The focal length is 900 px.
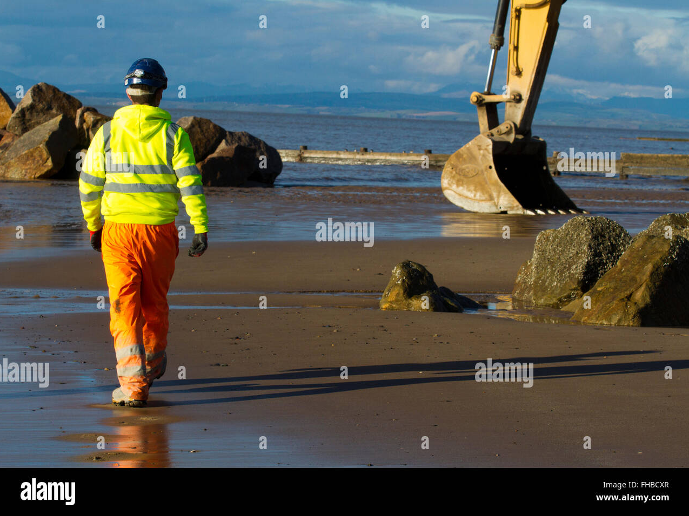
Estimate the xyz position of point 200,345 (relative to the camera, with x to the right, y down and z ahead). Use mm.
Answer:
(-1125, 681, 6985)

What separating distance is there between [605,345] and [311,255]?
6.18m

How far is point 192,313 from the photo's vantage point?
8282mm

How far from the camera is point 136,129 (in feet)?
17.6

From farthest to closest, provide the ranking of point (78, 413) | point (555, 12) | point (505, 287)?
point (555, 12)
point (505, 287)
point (78, 413)

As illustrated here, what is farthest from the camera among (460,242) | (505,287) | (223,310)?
(460,242)

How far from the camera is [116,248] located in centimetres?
535

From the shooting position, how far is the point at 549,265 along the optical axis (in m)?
9.80

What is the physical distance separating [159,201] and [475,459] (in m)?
2.45

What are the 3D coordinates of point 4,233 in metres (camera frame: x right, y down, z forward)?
(-5.72, -0.41, 15.06)

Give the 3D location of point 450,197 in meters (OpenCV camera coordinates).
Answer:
(2.41, -1.37, 20.36)

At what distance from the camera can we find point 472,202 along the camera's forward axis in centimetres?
2001

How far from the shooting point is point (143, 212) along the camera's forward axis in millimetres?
5391

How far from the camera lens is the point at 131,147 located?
541 cm

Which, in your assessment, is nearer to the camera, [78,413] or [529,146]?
[78,413]

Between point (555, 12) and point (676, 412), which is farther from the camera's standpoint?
point (555, 12)

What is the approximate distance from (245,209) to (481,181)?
5.38 metres

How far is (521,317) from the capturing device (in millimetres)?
8898

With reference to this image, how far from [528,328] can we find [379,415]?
3074 millimetres

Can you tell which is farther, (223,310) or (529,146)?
(529,146)

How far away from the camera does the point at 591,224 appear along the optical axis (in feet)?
31.9

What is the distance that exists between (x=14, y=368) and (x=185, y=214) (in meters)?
12.5
